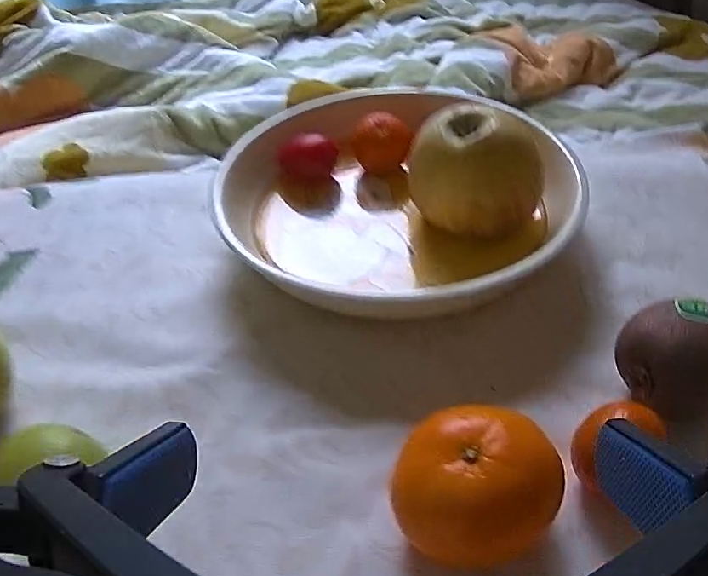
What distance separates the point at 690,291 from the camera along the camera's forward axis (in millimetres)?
292

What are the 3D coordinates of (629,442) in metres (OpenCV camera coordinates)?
(0.057, 0.033, 0.122)

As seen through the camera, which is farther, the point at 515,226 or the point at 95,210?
the point at 95,210

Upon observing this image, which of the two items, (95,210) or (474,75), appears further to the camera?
(474,75)

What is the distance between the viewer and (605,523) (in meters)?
0.209

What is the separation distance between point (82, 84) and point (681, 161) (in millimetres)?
820

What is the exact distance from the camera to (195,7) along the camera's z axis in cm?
115.1

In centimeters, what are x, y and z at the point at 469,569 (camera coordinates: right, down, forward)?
(3.9, 9.8, 20.3)

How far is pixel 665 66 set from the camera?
0.878 m

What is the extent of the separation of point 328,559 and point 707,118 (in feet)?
2.639

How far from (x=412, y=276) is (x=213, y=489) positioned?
139mm

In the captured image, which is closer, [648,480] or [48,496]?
[48,496]

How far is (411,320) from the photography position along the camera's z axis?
0.958 ft

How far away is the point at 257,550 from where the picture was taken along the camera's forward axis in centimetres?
21.5

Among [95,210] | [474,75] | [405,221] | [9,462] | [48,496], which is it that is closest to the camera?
[48,496]

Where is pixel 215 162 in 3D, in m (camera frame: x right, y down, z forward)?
(-0.171, -0.154, 0.760)

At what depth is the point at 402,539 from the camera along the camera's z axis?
0.214 m

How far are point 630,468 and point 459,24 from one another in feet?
3.234

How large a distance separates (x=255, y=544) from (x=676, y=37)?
1112 millimetres

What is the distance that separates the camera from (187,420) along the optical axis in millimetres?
259

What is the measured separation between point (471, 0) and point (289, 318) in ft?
3.442

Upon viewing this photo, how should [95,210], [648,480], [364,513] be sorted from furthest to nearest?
[95,210] > [364,513] > [648,480]

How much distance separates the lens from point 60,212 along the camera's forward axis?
38.6 centimetres
